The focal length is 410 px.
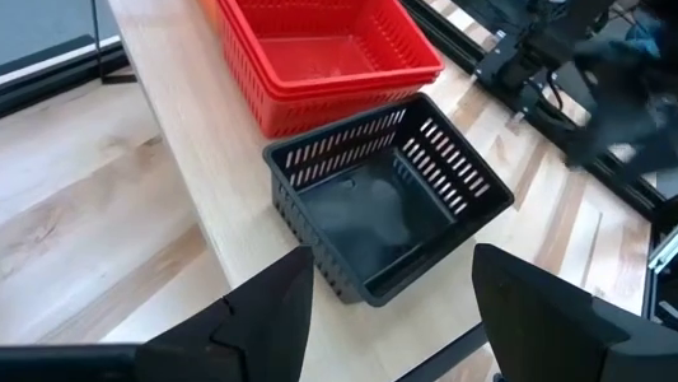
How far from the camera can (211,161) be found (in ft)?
0.949

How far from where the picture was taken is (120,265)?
37.1cm

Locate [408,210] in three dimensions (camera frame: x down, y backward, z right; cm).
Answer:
(1.6, -32.9, 5.6)

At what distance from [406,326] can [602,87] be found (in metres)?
0.213

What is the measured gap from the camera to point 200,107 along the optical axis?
0.310 m

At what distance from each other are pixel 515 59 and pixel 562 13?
4.22 inches

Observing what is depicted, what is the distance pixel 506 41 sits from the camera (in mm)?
810

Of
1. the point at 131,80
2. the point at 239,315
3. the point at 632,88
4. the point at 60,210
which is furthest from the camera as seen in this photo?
the point at 131,80

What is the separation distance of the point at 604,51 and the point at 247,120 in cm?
26.8

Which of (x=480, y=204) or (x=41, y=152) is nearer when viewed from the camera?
(x=480, y=204)

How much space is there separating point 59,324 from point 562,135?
2.530 feet

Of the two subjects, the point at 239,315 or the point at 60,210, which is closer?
the point at 239,315

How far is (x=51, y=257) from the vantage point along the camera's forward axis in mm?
355

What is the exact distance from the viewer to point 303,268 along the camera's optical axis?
92 mm

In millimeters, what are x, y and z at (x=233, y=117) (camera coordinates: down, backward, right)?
(-55, -316, -80)

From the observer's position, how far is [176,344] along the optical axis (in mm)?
59

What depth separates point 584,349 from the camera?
0.198ft

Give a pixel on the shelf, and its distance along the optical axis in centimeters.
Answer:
[218,201], 27.5 centimeters
